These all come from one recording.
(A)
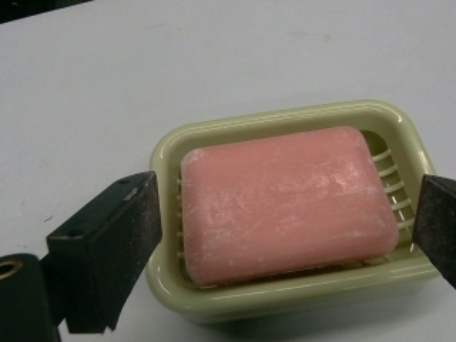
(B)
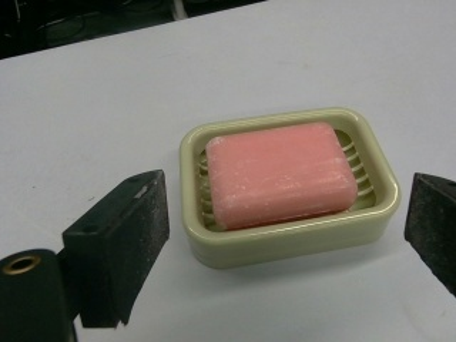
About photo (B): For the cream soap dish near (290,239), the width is 12.0 cm.
